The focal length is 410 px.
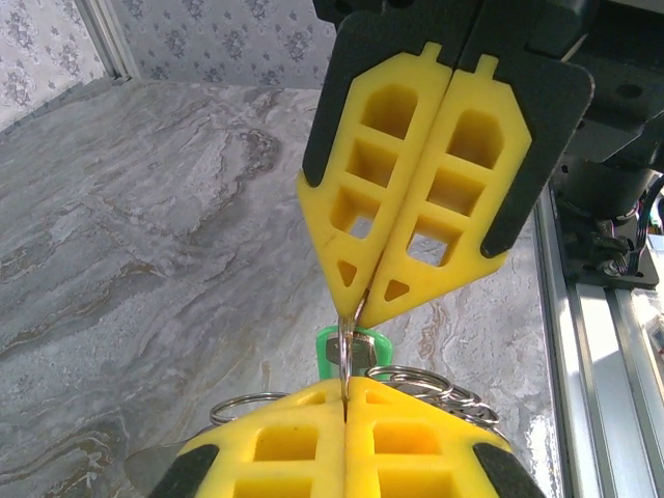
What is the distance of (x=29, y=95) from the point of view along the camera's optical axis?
0.63m

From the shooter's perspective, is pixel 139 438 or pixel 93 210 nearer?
pixel 139 438

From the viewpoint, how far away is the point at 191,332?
325 mm

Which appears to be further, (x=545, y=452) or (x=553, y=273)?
(x=553, y=273)

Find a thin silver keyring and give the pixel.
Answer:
(344, 353)

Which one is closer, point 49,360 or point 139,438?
point 139,438

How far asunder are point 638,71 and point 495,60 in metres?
0.04

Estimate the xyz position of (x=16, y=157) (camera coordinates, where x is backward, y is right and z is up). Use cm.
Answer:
(-53.4, -42.6, 12.3)

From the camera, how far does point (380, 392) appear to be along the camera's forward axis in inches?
3.22

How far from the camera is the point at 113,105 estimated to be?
2.066ft

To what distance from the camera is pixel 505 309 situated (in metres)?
0.32

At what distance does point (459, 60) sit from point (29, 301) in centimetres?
41.2

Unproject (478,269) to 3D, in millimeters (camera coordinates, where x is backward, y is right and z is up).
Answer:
(-91, 32, -4)

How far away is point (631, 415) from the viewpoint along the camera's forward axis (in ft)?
0.86

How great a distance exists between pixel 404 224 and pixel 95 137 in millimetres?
605

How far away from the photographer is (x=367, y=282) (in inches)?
3.88

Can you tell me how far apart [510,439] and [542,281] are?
143 mm

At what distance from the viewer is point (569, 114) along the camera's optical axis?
0.264ft
